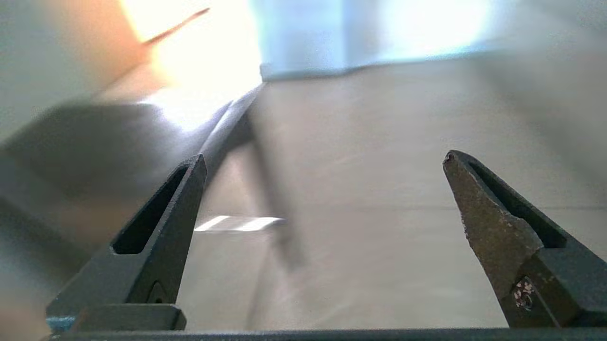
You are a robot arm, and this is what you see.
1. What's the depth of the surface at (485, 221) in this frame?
roughly 3.3 inches
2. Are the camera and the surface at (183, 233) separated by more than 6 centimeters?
yes
